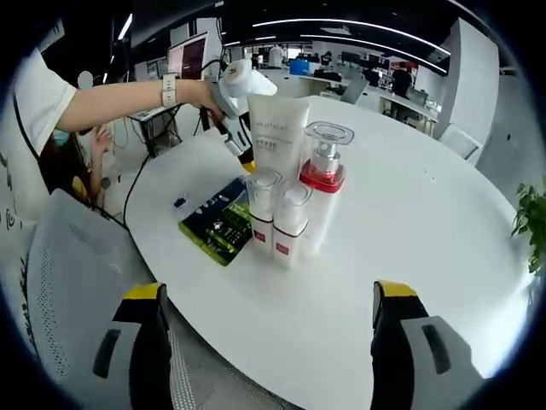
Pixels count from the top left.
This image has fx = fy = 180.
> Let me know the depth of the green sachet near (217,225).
~10.6 in.
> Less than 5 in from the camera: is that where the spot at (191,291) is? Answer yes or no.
No.
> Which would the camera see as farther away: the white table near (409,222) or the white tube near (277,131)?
The white table.
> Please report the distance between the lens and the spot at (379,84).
~94.9 in.
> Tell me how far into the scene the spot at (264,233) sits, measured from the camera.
~7.4 in.
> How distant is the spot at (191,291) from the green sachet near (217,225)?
~4.3 in.
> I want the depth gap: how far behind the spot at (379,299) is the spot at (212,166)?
~12.2 in.
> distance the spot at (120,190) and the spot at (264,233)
~16.6 in.
